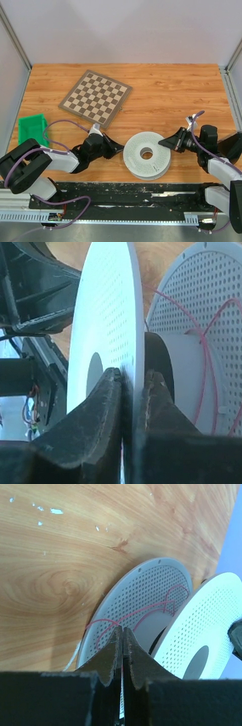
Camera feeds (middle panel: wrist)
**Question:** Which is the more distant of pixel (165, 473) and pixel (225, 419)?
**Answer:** pixel (225, 419)

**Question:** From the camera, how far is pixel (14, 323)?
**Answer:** approximately 307 mm

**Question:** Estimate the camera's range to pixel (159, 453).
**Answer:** approximately 34 mm

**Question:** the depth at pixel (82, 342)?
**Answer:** approximately 246 mm

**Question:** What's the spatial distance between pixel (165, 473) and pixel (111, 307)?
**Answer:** approximately 147 mm

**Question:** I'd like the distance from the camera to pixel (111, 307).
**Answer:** approximately 175 mm

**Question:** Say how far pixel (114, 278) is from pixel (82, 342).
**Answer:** approximately 85 mm

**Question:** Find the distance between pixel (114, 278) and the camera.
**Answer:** approximately 168 mm

